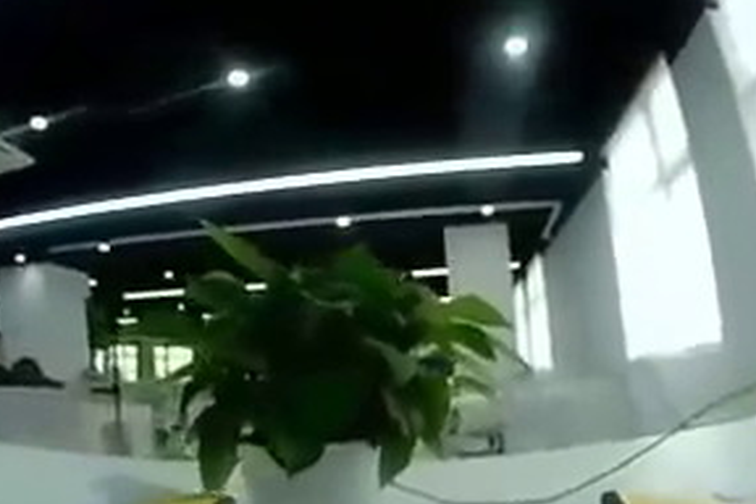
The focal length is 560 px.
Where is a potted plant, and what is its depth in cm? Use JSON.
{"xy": [329, 366], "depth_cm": 43.5}
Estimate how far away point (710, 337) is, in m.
2.796
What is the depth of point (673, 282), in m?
3.322
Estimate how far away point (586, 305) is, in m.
5.331
